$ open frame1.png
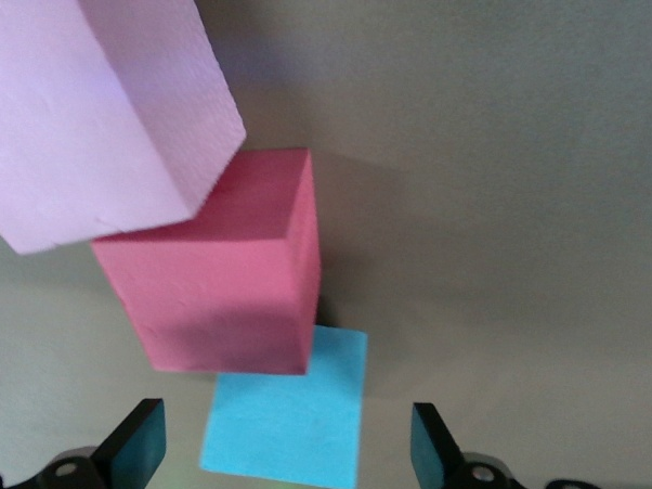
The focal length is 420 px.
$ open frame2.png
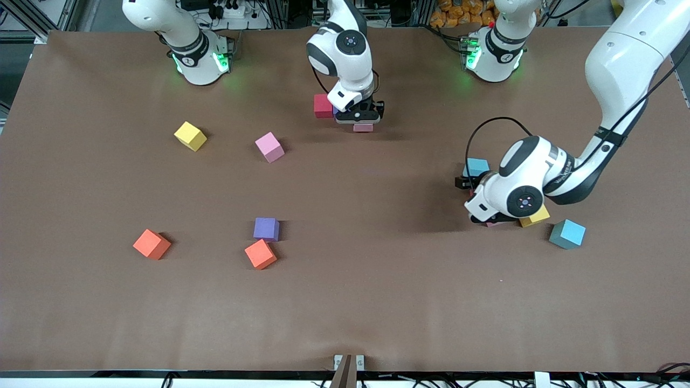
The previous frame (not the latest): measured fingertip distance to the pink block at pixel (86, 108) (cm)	13
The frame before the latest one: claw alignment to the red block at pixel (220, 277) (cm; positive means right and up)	[-2, 6]
